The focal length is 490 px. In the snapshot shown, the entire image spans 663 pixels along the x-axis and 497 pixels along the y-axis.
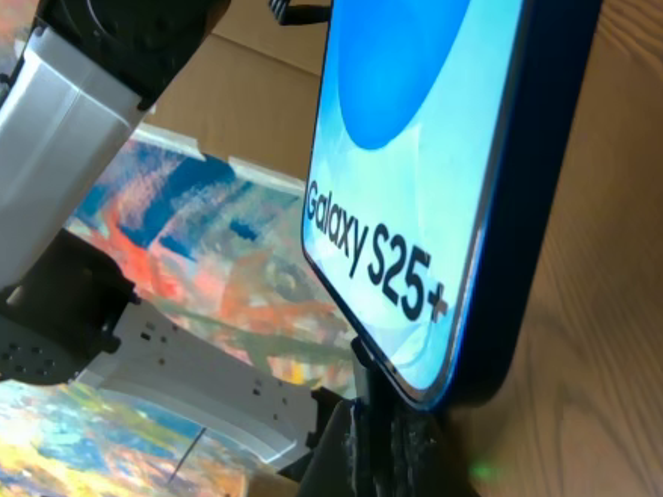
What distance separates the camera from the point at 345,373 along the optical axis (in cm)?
127.2

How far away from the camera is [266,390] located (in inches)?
17.03

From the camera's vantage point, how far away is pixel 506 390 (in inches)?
17.47

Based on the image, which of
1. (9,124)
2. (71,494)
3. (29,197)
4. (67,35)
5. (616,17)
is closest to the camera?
(67,35)

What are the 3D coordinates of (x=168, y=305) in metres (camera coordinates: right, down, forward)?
(-0.381, 0.135, 1.180)

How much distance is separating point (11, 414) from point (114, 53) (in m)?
1.67

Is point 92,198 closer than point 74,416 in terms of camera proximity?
Yes

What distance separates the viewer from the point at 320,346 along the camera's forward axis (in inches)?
48.03

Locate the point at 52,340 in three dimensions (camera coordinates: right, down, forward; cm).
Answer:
(-18.3, 6.1, 33.4)

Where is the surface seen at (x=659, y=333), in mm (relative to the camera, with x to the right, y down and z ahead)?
(215, 55, 304)

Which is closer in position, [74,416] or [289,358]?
[289,358]

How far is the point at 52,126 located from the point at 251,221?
2.552 feet

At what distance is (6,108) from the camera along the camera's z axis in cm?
24.7

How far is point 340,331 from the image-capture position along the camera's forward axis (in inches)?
46.63

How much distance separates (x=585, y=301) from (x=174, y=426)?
1402 mm

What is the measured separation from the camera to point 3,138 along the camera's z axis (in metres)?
0.25

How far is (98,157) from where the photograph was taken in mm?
262

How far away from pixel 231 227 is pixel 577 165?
0.74 meters

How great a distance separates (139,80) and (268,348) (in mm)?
1058

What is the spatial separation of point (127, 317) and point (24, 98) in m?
0.19

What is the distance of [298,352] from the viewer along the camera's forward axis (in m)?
1.24

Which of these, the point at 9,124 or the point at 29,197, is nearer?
the point at 9,124

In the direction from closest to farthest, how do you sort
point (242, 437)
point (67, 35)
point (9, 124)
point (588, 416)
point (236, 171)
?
point (67, 35)
point (9, 124)
point (588, 416)
point (242, 437)
point (236, 171)
